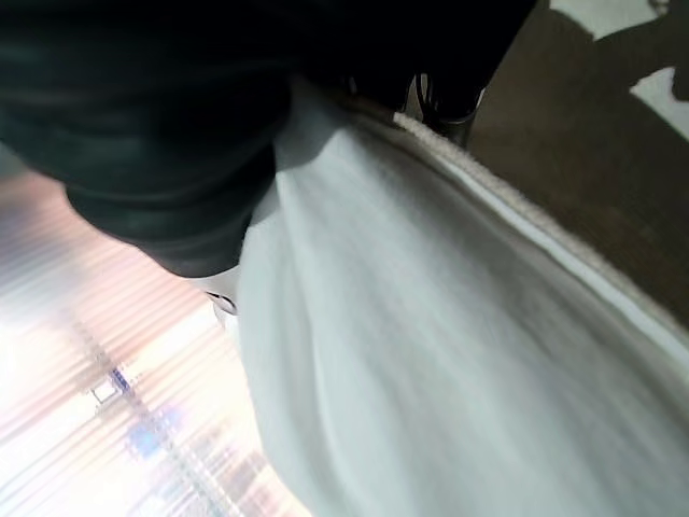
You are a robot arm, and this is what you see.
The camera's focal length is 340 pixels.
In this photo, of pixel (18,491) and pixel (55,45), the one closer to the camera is pixel (55,45).
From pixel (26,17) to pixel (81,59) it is 0.7 in.
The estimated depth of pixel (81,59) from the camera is 4.1 in.
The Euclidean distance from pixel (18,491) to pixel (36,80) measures 67.5 in.
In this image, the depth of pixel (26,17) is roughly 3.8 in.
